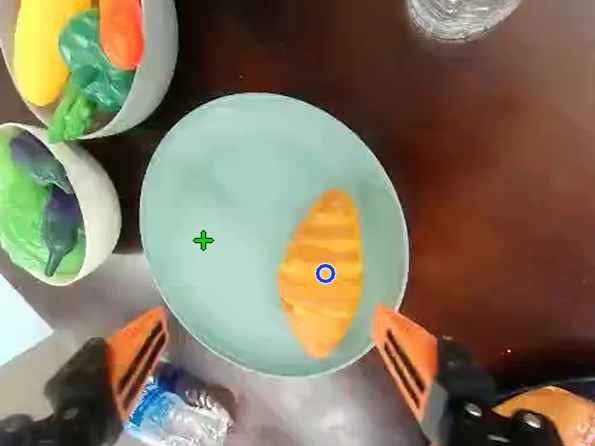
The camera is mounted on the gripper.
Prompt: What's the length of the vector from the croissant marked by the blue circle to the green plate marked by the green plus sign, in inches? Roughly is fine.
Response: 5 in

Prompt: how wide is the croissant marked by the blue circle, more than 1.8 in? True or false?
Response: true

